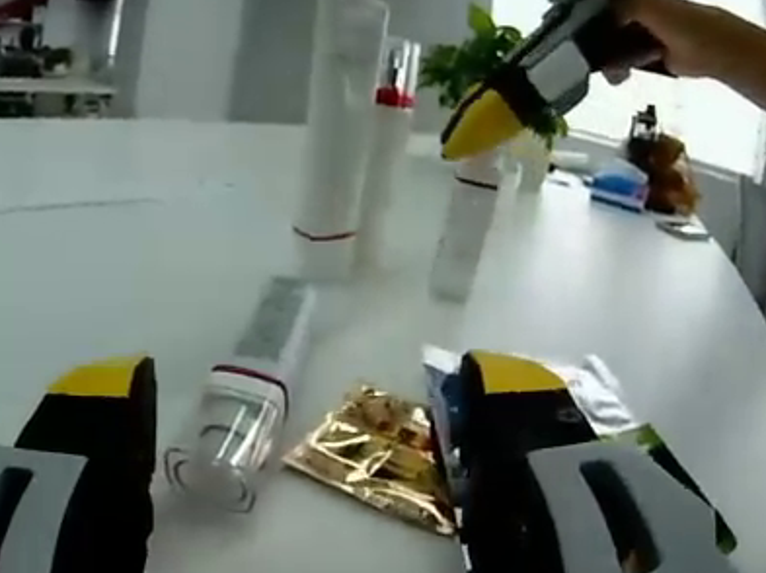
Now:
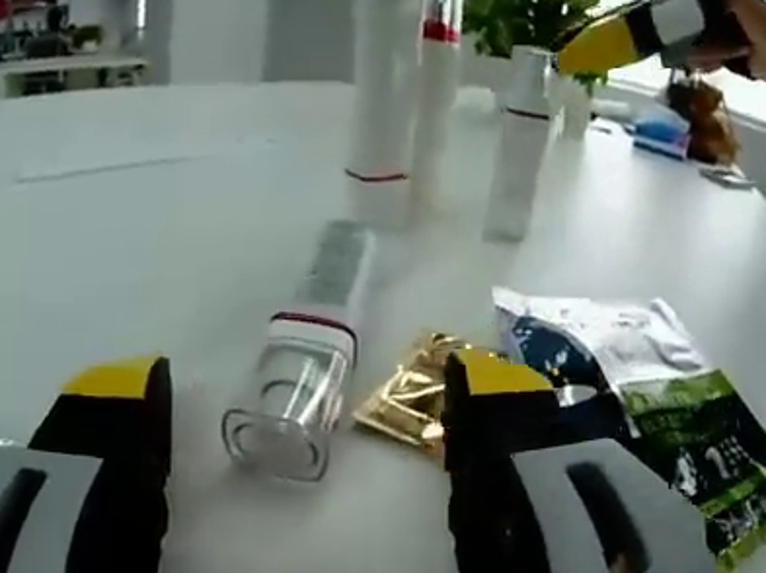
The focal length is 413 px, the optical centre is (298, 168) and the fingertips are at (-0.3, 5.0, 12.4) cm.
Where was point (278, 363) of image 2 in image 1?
[215, 410]
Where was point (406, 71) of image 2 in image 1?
[358, 137]
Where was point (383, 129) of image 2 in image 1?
[331, 190]
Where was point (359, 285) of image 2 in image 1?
[294, 340]
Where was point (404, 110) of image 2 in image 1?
[353, 172]
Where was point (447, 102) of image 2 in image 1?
[397, 165]
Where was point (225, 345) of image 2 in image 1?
[170, 388]
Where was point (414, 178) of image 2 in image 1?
[359, 235]
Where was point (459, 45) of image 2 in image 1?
[412, 110]
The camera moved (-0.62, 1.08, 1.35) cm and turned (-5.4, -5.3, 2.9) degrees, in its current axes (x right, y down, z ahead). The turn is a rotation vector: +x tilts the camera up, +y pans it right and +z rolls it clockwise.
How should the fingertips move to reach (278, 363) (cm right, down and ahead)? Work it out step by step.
Match in image 1: (215, 410)
Lens distortion: too large to triangulate
Estimated depth ≈ 10.4 cm
Right of the camera ≈ -0.5 cm
Down from the camera ≈ 5.3 cm
Offset = (right, down, depth) - fingertips = (-0.5, 5.3, 10.4) - (-0.3, 5.0, 12.4) = (-0.2, 0.3, -2.0) cm
Would the fingertips close on that exact spot? yes
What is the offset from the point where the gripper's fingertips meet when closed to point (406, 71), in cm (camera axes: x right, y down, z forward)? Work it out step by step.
Match in image 1: (358, 137)
Lens distortion: too large to triangulate
Estimated depth ≈ 22.6 cm
Right of the camera ≈ 6.2 cm
Down from the camera ≈ -5.6 cm
Offset = (right, down, depth) - fingertips = (6.2, -5.6, 22.6) - (-0.3, 5.0, 12.4) = (6.5, -10.6, 10.2) cm
Would the fingertips close on that exact spot? no
